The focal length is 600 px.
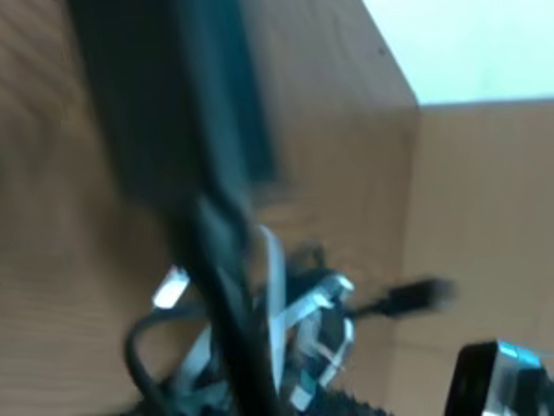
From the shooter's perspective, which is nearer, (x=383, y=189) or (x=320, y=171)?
(x=320, y=171)

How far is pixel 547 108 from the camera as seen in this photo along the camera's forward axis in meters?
0.918

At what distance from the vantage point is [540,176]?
898 millimetres

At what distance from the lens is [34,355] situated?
0.336 metres

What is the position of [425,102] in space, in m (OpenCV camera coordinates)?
(0.252, -0.178, 1.008)

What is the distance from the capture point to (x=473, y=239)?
3.017 feet

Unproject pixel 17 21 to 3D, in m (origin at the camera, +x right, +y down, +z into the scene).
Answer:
(-0.134, -0.097, 0.317)

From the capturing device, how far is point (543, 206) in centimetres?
88.5

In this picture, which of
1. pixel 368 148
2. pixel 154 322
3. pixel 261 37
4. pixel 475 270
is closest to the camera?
pixel 154 322

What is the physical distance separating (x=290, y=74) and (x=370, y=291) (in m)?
0.375

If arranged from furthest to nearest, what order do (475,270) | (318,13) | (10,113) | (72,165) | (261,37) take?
1. (475,270)
2. (318,13)
3. (261,37)
4. (72,165)
5. (10,113)

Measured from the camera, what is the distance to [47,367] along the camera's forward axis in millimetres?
344

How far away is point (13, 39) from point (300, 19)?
353 mm

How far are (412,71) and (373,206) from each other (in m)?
0.234

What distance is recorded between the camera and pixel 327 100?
2.252 feet

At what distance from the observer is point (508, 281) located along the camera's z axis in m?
0.882

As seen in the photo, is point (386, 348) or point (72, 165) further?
point (386, 348)

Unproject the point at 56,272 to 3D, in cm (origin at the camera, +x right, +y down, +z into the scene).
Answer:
(-12.6, 3.7, 34.8)

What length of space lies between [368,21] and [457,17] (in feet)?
0.378

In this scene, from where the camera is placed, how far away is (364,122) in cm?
79.9

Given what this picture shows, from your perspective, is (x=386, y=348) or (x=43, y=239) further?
(x=386, y=348)

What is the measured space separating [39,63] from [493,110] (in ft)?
2.593

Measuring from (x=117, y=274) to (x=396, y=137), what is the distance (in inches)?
24.92
